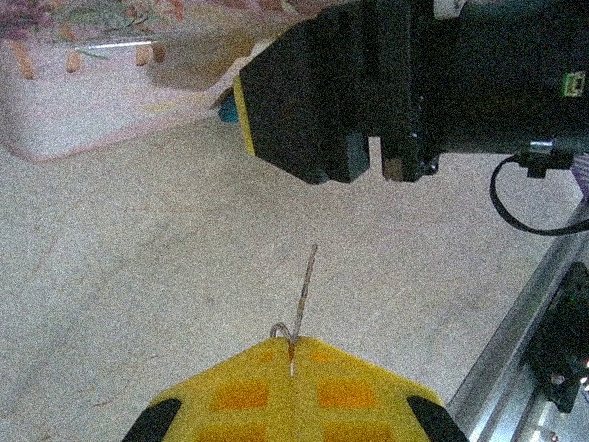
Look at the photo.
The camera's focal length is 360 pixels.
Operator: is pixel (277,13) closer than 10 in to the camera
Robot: Yep
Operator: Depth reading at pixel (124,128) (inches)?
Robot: 7.1 in
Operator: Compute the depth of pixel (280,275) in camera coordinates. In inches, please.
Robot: 8.9 in
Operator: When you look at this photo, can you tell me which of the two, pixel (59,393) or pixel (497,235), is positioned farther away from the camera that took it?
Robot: Pixel (497,235)
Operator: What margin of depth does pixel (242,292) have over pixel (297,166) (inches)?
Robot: 2.4 in
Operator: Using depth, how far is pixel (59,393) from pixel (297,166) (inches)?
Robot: 5.5 in
